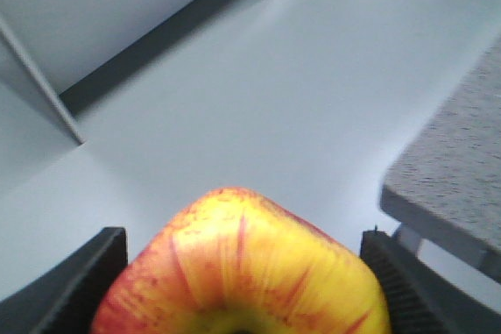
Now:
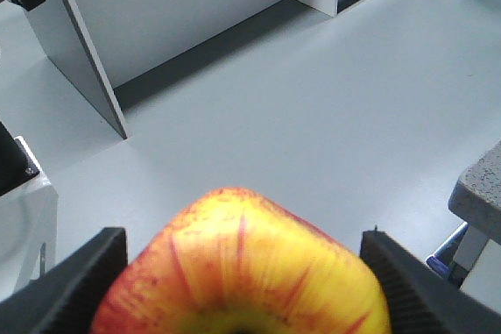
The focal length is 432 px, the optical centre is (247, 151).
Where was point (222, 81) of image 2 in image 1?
[173, 70]
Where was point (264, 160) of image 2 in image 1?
[226, 148]
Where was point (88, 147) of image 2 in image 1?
[41, 159]
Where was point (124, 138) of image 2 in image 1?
[79, 143]
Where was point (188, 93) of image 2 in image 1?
[140, 88]
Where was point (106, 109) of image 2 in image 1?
[54, 116]
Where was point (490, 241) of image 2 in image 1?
[424, 240]
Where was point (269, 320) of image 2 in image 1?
moved
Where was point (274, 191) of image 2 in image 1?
[239, 178]
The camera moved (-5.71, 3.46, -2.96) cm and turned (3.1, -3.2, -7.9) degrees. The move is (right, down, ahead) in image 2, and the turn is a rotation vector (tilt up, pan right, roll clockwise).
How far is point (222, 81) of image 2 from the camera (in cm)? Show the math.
Match in image 1: (173, 70)
Lens distortion: small
Without the rotation = (173, 70) rotated by (-3.1, 3.2, 7.9) degrees = (208, 87)
Disparity in x = 208 - 222 = -14 px
Pixels from centre = 208 - 247 = -39 px
Depth = (focal length * move right - pixels from centre * move ahead) / disparity = (432 * (-5.71) - (-39) * (-2.96)) / (-14) = (-2466.72 - 115.44) / (-14) = -2582.16 / (-14) = 184.4 cm
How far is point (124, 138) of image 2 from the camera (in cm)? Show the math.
Match in image 1: (79, 143)
Lens distortion: small
Without the rotation = (79, 143) rotated by (-3.1, 3.2, 7.9) degrees = (107, 145)
Disparity in x = 107 - 124 = -17 px
Pixels from centre = 107 - 247 = -140 px
Depth = (focal length * move right - pixels from centre * move ahead) / disparity = (432 * (-5.71) - (-140) * (-2.96)) / (-17) = (-2466.72 - 414.4) / (-17) = -2881.12 / (-17) = 169.5 cm
